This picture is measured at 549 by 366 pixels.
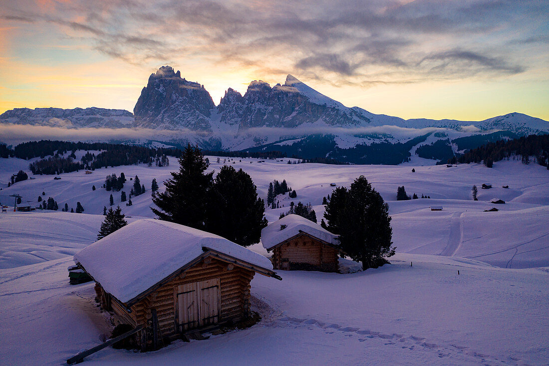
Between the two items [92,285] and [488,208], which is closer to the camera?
[92,285]

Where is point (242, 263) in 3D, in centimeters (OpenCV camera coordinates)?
(-135, 339, 1208)

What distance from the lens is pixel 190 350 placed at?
33.0 ft

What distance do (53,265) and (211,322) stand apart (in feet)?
73.8

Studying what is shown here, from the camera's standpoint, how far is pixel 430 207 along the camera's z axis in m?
73.1

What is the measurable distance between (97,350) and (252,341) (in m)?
5.19

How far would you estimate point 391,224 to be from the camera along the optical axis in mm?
51625

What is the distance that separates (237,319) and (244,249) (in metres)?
3.21

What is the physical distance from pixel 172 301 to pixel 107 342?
2380mm

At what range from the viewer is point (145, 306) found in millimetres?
10641

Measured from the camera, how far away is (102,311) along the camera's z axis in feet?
45.3

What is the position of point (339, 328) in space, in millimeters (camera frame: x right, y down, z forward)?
(2500, 5575, 11047)

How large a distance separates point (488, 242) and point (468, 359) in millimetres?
39511

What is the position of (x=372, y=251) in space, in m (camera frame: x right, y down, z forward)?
(7.99, 5.60, 23.58)

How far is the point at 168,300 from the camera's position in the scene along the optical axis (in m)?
11.0

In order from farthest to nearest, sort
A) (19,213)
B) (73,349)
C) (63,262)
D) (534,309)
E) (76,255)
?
(19,213)
(63,262)
(76,255)
(534,309)
(73,349)

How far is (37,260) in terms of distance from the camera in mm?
31969

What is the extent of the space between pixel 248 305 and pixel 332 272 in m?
13.9

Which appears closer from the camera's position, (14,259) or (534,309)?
(534,309)

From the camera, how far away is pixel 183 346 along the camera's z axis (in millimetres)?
10555

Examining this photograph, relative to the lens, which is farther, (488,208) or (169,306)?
(488,208)

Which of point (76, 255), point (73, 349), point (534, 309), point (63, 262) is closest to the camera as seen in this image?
point (73, 349)

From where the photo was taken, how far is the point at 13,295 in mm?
15883
